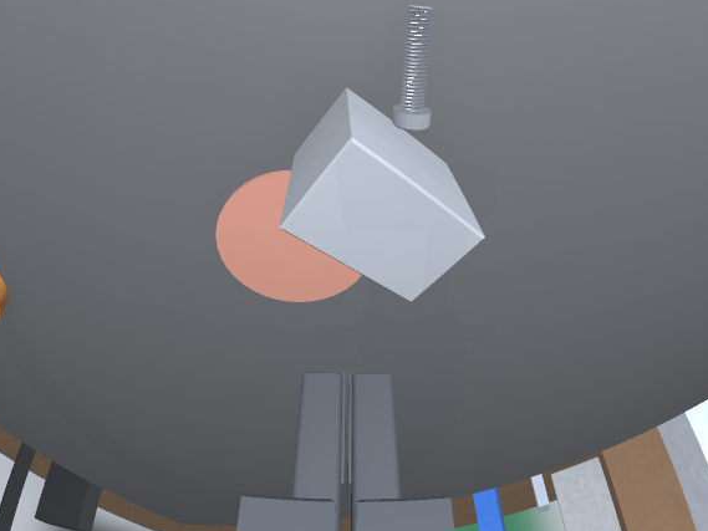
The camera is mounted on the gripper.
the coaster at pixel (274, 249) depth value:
238 millimeters
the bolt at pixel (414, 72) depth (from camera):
164 millimeters
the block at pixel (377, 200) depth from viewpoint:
141 millimeters
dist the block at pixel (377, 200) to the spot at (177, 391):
313 millimeters
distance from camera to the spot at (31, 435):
472 millimeters
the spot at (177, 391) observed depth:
349 millimeters
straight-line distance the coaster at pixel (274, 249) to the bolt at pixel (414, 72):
132 millimeters
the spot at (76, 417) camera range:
403 millimeters
